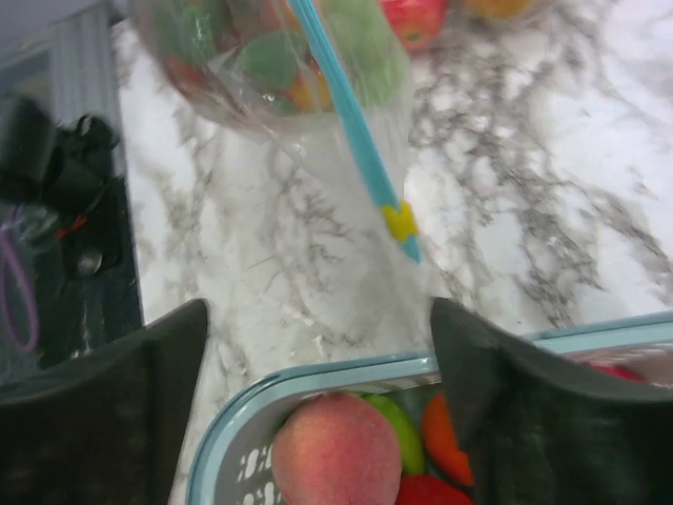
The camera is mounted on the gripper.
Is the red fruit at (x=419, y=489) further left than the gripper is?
nope

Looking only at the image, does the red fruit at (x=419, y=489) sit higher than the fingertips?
nope

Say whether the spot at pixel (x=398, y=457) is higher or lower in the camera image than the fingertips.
lower

